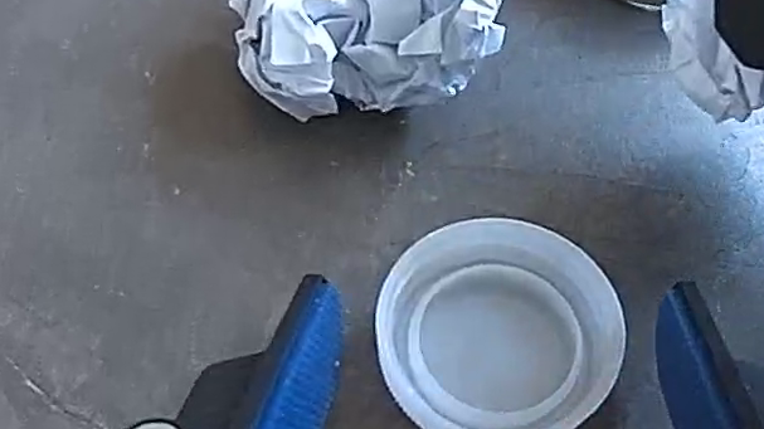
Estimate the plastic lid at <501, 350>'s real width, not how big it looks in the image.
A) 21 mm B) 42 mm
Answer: B) 42 mm
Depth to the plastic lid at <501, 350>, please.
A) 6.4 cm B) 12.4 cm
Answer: B) 12.4 cm
